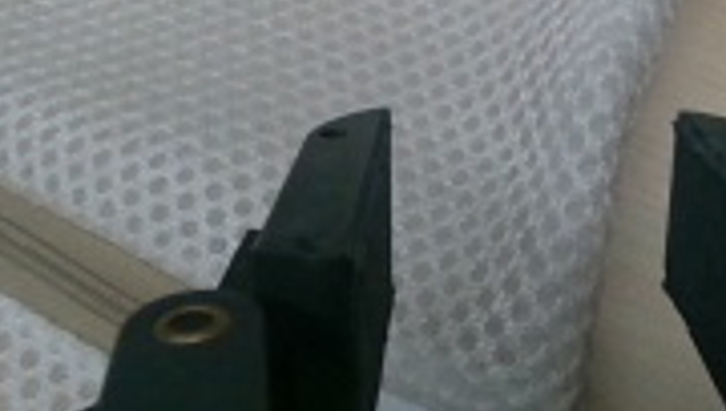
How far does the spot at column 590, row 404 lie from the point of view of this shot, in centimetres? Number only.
12.9
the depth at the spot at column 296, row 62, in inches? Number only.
5.8
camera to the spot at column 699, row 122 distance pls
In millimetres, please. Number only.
89
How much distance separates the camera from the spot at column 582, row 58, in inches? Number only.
5.2
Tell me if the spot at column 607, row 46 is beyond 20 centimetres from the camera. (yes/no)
no
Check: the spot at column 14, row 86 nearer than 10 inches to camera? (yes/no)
yes
